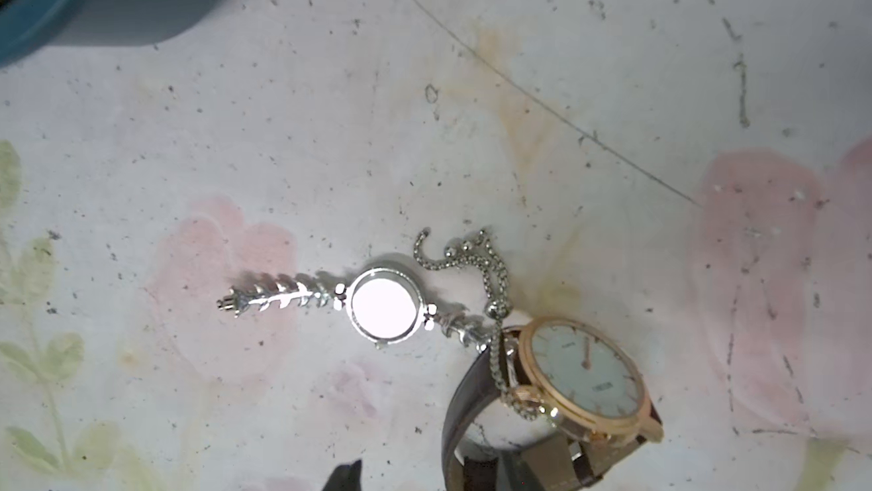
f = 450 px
[request] Starting at the brown-strap watch located at (x=582, y=379) in the picture, which direction, right or left, leads horizontally to the blurred blue watch located at (x=386, y=305)?
[reply] left
[request] Suppose the image is mirrored so that its left and right trade places. Is the brown-strap watch located at (x=582, y=379) then on the right or left side?
[reply] left
[request] Were the photo printed and hung upside down on a wall, which of the brown-strap watch located at (x=582, y=379) or the blurred blue watch located at (x=386, y=305) would be seen nearer the floor?
[reply] the blurred blue watch
[request] After rotating the image 180 degrees, would the blurred blue watch located at (x=386, y=305) be shown lower than the brown-strap watch located at (x=582, y=379)?
[reply] yes
